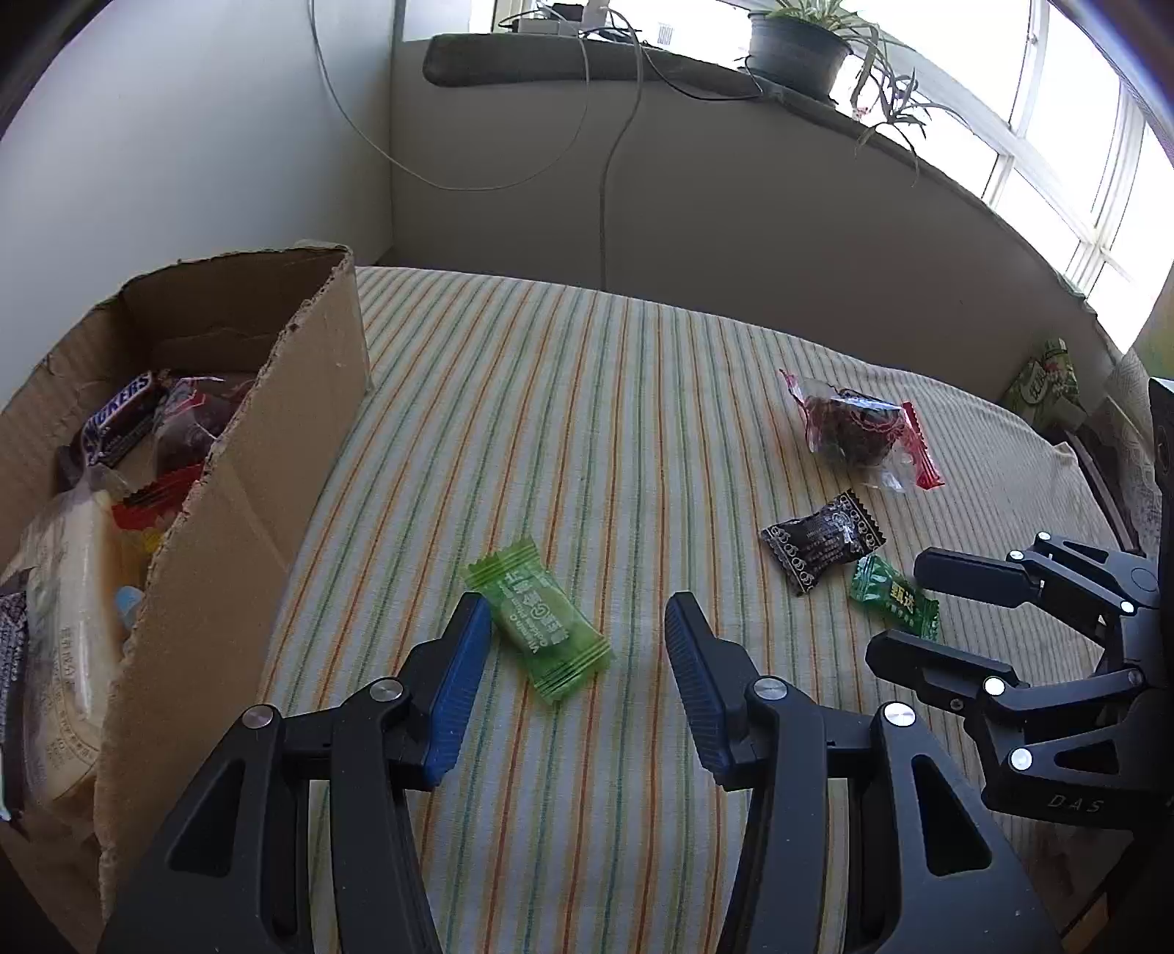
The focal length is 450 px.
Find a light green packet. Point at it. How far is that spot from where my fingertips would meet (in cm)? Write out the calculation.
Where the fingertips would meet: pixel (575, 604), depth ≈ 13.1 cm
Light green packet: pixel (564, 650), depth ≈ 12.1 cm
Forward = object depth − fingertip depth = 12.1 − 13.1 = -1.0 cm
Right of the fingertips ≈ -0.3 cm
Down from the fingertips ≈ 1.1 cm
Total distance = √(forward² + right² + down²) = √((-1.0)² + (-0.3)² + 1.1²) = 1.5 cm
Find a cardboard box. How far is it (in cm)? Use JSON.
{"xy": [279, 316], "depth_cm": 15.4}
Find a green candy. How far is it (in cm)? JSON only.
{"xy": [878, 584], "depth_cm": 14.3}
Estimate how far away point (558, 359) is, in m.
0.202
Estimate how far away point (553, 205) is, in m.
0.492
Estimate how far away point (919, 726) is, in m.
0.056
